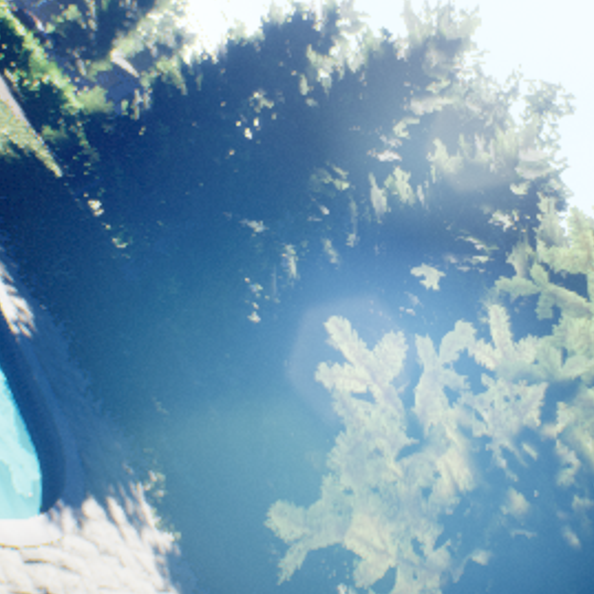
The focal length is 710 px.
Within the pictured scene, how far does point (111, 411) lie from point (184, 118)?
14.2 m

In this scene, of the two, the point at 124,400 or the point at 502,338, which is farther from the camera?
the point at 124,400

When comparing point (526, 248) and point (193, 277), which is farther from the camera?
point (193, 277)

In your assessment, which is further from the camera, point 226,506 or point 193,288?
point 193,288

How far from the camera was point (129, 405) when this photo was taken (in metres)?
13.7

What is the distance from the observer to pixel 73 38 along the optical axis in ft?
238

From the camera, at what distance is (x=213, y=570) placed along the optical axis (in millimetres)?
11669

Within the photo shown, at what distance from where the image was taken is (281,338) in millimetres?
18460

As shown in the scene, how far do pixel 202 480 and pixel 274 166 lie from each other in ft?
34.5

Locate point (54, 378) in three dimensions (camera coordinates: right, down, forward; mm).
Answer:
(-3519, 1158, 11636)

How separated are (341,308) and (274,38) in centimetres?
1128

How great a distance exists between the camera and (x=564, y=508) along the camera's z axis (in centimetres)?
508

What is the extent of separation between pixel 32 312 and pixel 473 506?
31.6 ft

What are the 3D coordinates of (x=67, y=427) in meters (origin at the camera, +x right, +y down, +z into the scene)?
(-3.02, 1.72, 10.61)

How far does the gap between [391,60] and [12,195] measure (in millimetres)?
11685

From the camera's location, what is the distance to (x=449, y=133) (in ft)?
128

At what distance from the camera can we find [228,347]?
2060cm

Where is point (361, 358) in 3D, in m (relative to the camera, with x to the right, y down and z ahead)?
(0.50, 0.43, 5.18)

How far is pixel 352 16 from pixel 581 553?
23.7 meters

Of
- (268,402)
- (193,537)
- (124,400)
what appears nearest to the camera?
(193,537)

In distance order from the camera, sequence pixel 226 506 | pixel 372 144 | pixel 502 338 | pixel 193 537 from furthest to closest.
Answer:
pixel 372 144 → pixel 226 506 → pixel 193 537 → pixel 502 338

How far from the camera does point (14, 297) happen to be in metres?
12.7

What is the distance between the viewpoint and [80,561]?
840cm
